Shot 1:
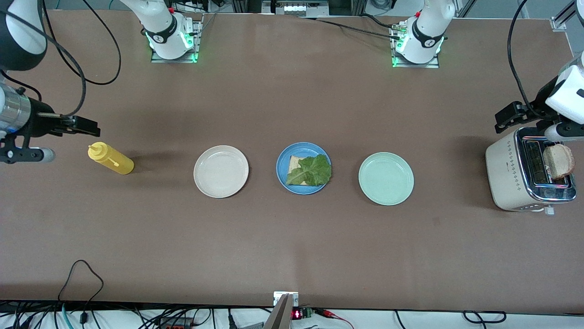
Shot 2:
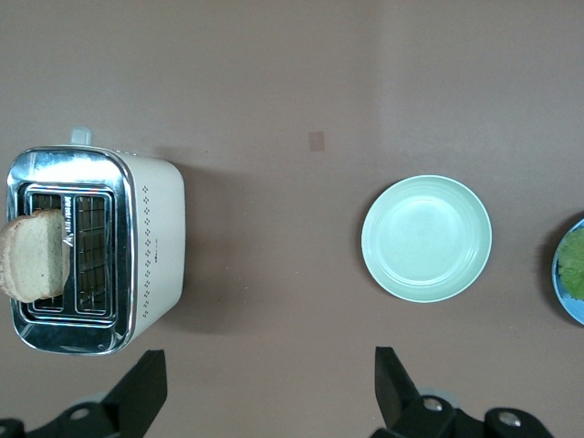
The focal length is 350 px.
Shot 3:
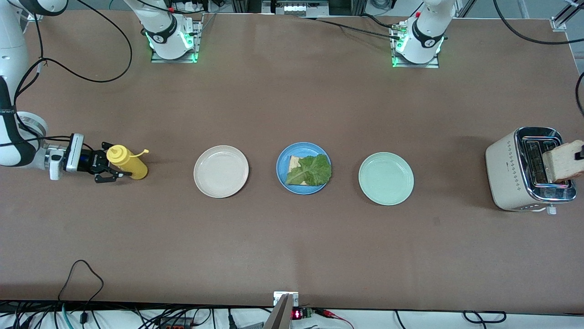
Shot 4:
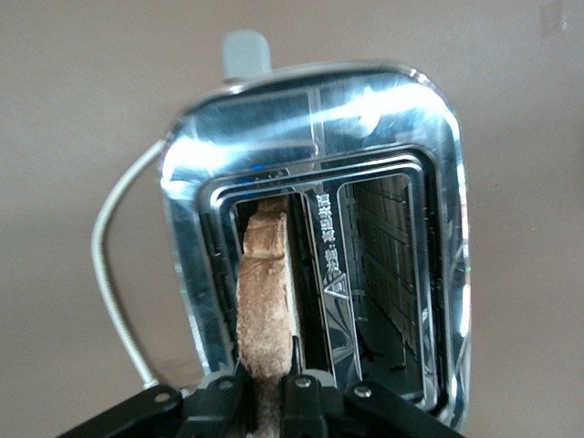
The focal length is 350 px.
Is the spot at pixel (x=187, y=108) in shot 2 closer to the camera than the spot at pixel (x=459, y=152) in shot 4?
no

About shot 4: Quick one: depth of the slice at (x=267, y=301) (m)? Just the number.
0.138

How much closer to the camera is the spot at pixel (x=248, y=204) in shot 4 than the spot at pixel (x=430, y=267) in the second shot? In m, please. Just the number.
0.388

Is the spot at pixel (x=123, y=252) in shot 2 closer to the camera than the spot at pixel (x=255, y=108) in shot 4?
no

